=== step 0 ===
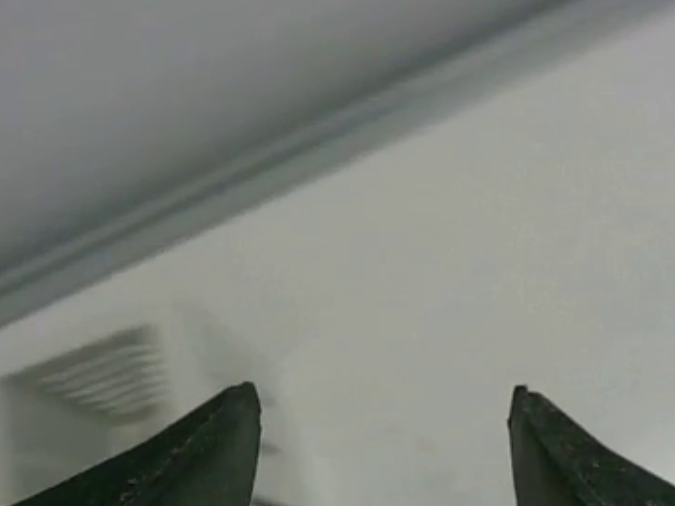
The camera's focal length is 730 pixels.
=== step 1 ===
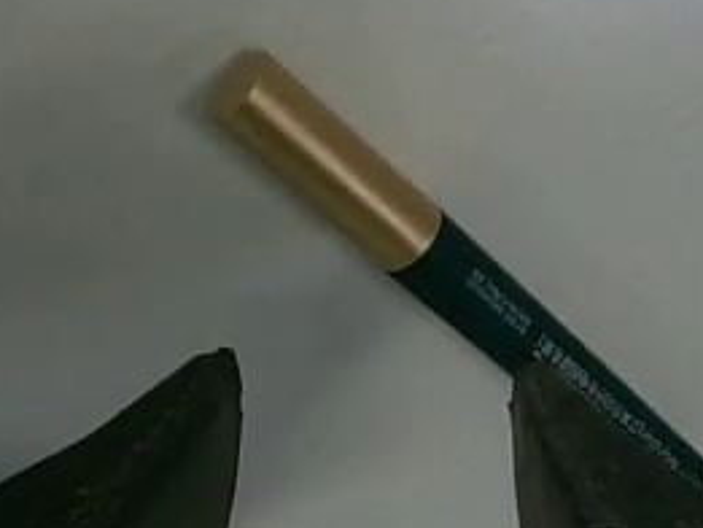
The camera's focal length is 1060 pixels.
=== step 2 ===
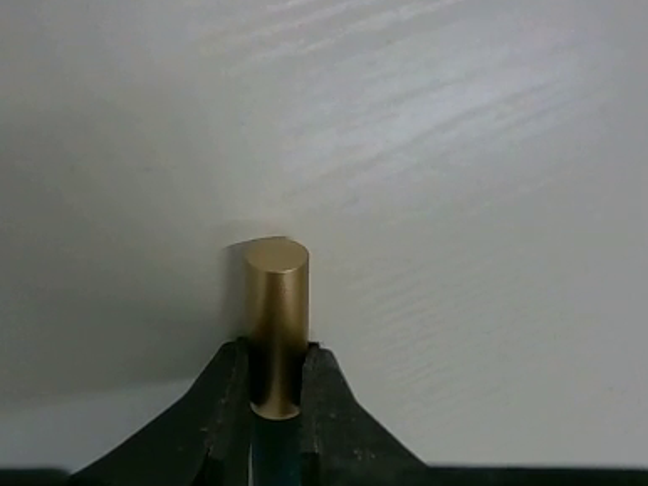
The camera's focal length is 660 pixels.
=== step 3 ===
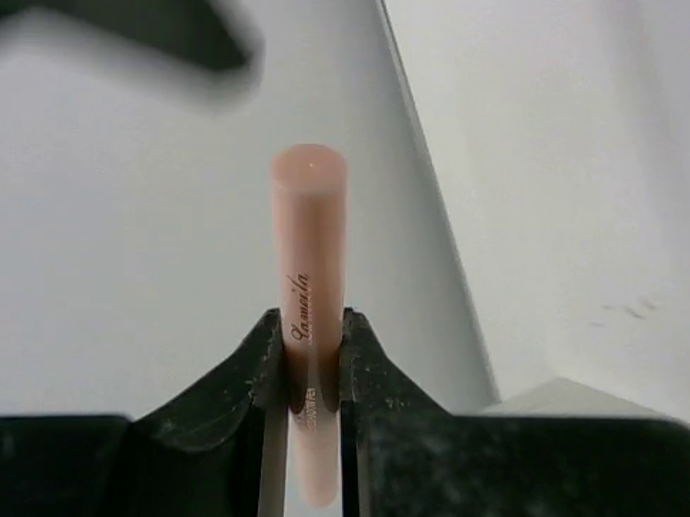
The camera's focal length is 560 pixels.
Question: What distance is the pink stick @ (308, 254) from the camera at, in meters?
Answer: approximately 0.097 meters

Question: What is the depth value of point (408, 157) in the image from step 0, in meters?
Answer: approximately 0.479 meters

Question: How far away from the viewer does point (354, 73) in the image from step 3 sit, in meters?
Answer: approximately 0.616 meters

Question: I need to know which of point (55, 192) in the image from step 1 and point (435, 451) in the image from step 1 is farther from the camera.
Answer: point (435, 451) in the image from step 1

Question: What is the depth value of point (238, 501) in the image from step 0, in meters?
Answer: approximately 0.133 meters

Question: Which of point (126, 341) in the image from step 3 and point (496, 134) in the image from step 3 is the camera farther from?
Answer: point (126, 341) in the image from step 3

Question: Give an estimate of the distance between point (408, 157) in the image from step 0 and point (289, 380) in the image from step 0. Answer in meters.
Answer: approximately 0.163 meters

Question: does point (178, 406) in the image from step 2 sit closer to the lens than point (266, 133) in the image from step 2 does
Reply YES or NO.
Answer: YES

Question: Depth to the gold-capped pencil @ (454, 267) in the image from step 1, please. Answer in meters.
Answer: approximately 0.177 meters

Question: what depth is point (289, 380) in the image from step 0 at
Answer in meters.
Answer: approximately 0.434 meters

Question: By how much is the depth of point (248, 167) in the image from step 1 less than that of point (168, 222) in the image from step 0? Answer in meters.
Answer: 0.356 meters

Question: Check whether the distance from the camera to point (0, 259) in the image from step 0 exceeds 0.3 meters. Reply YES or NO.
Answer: YES

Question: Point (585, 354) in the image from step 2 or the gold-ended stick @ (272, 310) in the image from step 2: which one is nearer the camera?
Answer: the gold-ended stick @ (272, 310) in the image from step 2

